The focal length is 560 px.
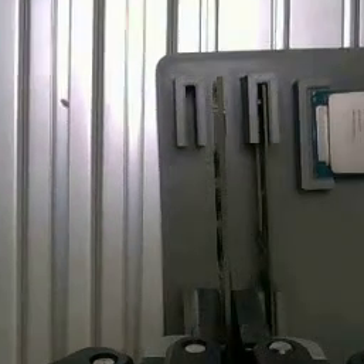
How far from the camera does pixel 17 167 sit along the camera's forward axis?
301mm

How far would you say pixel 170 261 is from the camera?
0.995 ft

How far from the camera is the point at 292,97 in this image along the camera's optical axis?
0.298 metres

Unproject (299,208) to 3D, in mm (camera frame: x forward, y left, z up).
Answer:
(302, -63, -14)

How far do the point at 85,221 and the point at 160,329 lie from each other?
0.072m

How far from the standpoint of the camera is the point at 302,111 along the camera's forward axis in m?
0.288

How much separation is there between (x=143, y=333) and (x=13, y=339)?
7.1 centimetres

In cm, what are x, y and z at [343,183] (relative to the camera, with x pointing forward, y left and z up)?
(30.3, -8.8, -0.1)

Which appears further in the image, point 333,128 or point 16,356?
point 16,356

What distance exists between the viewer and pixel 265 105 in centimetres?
27.4

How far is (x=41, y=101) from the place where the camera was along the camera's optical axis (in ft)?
0.984

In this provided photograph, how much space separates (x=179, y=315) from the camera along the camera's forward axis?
1.004 feet

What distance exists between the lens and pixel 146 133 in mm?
303

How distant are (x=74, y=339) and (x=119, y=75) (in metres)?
0.146

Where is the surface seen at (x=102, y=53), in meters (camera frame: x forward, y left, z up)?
(0.300, 0.043, 0.070)

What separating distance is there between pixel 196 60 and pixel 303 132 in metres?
0.069

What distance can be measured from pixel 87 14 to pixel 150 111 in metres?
0.063

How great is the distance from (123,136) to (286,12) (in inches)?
4.45

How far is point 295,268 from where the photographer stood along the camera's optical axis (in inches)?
11.97
